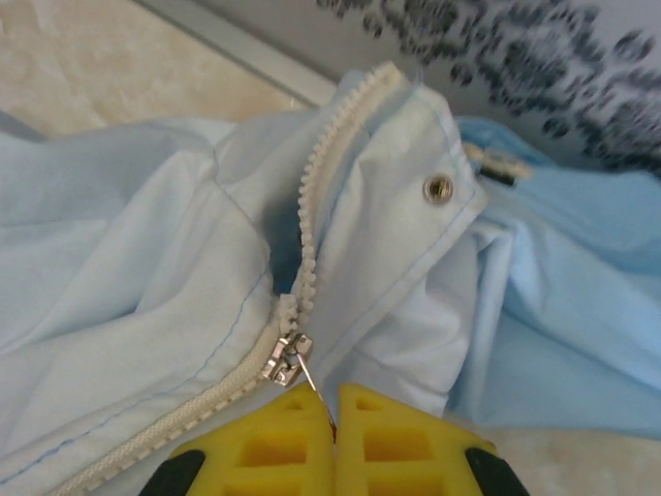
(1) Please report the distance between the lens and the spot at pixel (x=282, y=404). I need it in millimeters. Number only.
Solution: 80
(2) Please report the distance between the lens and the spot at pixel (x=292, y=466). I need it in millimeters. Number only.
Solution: 60
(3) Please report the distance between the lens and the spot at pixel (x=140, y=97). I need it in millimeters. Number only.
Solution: 269
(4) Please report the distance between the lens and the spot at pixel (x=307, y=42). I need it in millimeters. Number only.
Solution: 281
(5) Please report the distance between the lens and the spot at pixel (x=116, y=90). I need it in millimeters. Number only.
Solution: 270
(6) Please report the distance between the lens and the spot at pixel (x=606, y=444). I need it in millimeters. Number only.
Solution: 216
